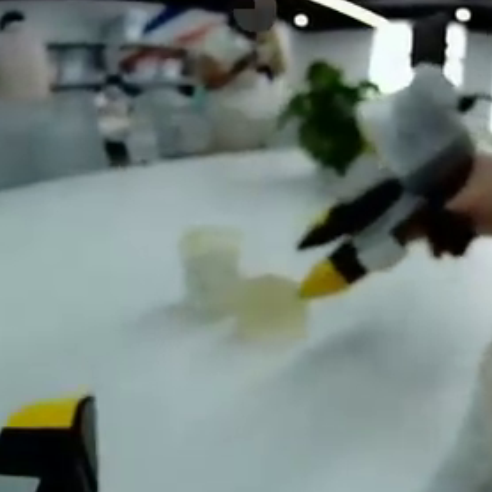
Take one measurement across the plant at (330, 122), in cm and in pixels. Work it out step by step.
True span: about 20.4 cm
Opposite edges: (311, 157), (354, 81)
Apparent span = sqrt((354 - 311)^2 + (157 - 81)^2) = 87 px
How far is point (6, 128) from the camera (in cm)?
78.3
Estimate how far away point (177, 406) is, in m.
0.255
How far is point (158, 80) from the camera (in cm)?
475.9
